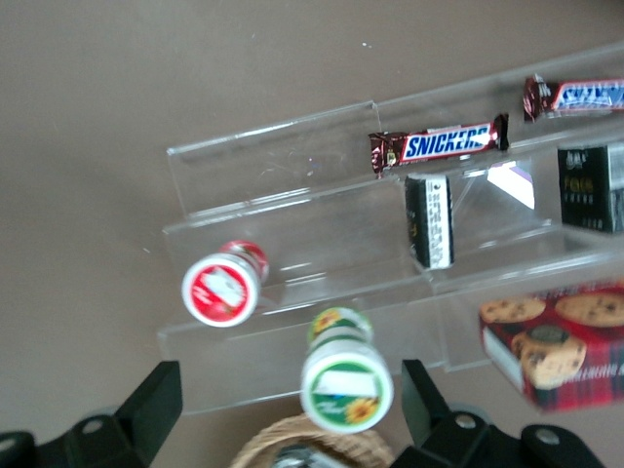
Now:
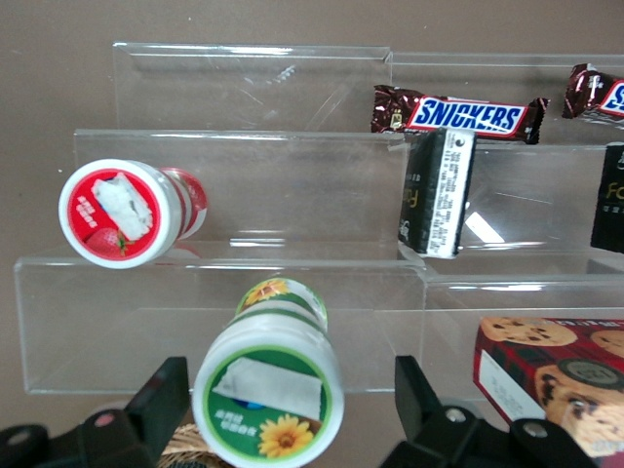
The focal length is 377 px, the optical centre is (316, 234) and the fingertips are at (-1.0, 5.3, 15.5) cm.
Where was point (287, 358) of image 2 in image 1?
[352, 367]
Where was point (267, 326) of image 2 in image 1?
[336, 349]
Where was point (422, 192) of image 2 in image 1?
[418, 225]
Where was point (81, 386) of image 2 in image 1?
[215, 404]
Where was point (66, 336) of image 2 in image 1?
[200, 373]
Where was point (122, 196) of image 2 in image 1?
[221, 280]
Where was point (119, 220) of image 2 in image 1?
[223, 296]
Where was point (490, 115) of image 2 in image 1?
[464, 137]
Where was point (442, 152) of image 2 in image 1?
[425, 196]
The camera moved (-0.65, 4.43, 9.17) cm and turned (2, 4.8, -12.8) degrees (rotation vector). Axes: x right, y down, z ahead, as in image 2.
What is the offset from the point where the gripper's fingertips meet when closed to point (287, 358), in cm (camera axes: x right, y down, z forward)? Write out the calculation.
Same point in image 1: (352, 367)
Lens distortion: small
Corrected for the turn = (352, 367) rotated by (-2, -4.8, 12.8) degrees = (289, 383)
Disparity in y = 383 - 358 = 25 px
Pixels from centre = 383 - 234 = 149 px
Depth = (focal length × move down - pixels from centre × move ahead) / disparity = (377 × 4.43 - 149 × 9.17) / 25 = (1670.11 - 1366.33) / 25 = 303.78 / 25 = 12.2 cm
Right of the camera = (x - centre x) × depth / focal length = (287 - 316) × 12.2 / 377 = -0.9 cm
Down from the camera = (y - centre y) × depth / focal length = (358 - 234) × 12.2 / 377 = 4.0 cm
Offset = (right, down, depth) - fingertips = (-0.9, 4.0, 12.2) - (-1.0, 5.3, 15.5) = (0.1, -1.3, -3.3) cm
Between the fingers? maybe
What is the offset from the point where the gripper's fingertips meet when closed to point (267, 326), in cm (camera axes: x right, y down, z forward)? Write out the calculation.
Same point in image 1: (336, 349)
Lens distortion: small
Corrected for the turn = (336, 349) rotated by (-2, -4.8, 12.8) degrees = (277, 362)
Disparity in y = 362 - 326 = 36 px
Pixels from centre = 362 - 234 = 128 px
Depth = (focal length × move down - pixels from centre × move ahead) / disparity = (377 × 4.43 - 128 × 9.17) / 36 = (1670.11 - 1173.76) / 36 = 496.35 / 36 = 13.8 cm
Right of the camera = (x - centre x) × depth / focal length = (267 - 316) × 13.8 / 377 = -1.8 cm
Down from the camera = (y - centre y) × depth / focal length = (326 - 234) × 13.8 / 377 = 3.4 cm
Offset = (right, down, depth) - fingertips = (-1.8, 3.4, 13.8) - (-1.0, 5.3, 15.5) = (-0.8, -1.9, -1.7) cm
Between the fingers? no
